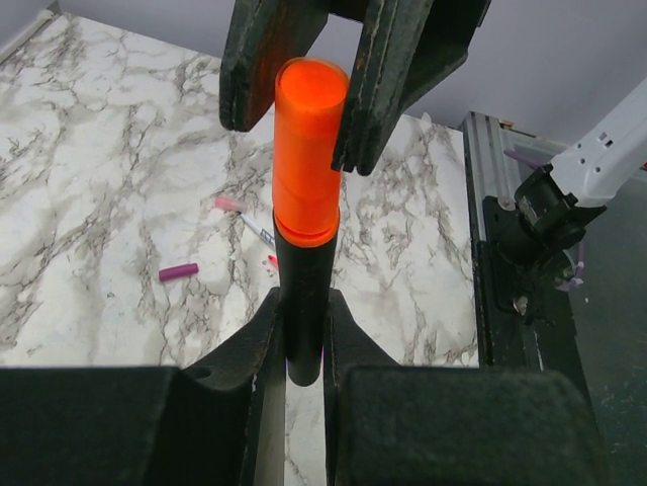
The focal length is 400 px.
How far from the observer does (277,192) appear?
92mm

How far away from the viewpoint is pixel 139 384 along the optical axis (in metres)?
0.036

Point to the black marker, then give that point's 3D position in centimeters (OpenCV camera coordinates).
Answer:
(303,304), at (-0.7, 1.7, 11.9)

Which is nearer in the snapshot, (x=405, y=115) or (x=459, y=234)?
(x=459, y=234)

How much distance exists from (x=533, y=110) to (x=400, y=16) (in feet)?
2.588

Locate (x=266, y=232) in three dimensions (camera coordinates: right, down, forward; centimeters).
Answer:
(-7.4, -1.9, 48.9)

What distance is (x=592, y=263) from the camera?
59.9cm

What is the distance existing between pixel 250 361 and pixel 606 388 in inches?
21.94

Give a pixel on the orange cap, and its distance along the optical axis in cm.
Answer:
(306,152), 7.8 cm

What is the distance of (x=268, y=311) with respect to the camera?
0.122 meters

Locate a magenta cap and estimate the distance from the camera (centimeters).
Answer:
(179, 271), 43.2 centimeters

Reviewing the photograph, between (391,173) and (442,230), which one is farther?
(391,173)

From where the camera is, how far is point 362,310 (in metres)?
0.469

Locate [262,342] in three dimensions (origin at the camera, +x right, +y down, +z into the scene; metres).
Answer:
(-0.016, 0.023, 0.098)

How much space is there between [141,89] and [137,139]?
10.8 cm

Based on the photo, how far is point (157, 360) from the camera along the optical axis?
385mm

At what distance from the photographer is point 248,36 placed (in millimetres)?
64

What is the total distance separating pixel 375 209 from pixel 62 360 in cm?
40.6

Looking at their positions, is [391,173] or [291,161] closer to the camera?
[291,161]

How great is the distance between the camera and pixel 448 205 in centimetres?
60.3
